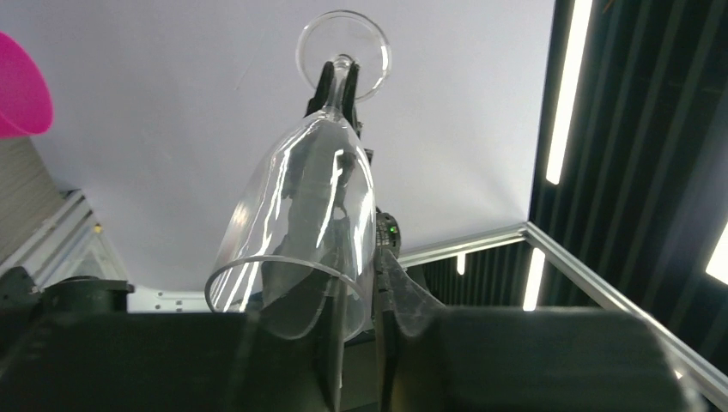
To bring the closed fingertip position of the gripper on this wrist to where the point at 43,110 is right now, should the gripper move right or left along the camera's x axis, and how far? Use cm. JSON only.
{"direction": "left", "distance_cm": 28.8}

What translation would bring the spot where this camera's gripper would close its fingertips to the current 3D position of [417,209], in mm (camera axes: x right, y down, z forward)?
(124, -12, 687)

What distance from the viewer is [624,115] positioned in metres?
1.802

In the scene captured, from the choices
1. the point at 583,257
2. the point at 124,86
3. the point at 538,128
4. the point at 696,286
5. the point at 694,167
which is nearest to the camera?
the point at 124,86

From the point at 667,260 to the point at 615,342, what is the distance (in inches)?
89.00

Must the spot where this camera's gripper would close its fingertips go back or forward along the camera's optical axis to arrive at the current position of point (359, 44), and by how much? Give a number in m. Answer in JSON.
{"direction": "forward", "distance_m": 0.151}

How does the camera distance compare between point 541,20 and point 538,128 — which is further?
point 538,128

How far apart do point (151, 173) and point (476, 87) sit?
0.636 metres

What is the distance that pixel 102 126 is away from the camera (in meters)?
0.610

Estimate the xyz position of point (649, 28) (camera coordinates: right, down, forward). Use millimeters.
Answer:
(1242, -775, 1597)

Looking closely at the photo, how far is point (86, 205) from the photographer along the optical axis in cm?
66.0

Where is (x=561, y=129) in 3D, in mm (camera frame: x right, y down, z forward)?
(1183, -464, 2204)

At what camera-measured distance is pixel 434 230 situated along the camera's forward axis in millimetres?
874

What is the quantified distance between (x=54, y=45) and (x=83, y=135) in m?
0.137

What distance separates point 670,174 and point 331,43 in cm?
196.5

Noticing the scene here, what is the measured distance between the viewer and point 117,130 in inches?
24.36

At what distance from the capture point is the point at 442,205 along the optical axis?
847 millimetres

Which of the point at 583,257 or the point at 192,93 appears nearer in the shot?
the point at 192,93

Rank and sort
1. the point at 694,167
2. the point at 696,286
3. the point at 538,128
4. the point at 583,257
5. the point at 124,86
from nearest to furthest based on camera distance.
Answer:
the point at 124,86 < the point at 538,128 < the point at 694,167 < the point at 696,286 < the point at 583,257

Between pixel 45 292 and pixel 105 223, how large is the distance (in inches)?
13.30

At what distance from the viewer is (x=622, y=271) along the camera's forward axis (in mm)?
2011

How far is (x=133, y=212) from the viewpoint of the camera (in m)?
0.693

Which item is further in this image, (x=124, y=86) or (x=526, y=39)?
(x=526, y=39)

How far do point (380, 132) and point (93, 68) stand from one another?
48.6 cm

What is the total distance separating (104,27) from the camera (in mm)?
548

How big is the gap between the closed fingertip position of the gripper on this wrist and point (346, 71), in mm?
137

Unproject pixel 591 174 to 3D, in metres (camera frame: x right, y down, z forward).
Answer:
(1.288, -0.182, 2.080)
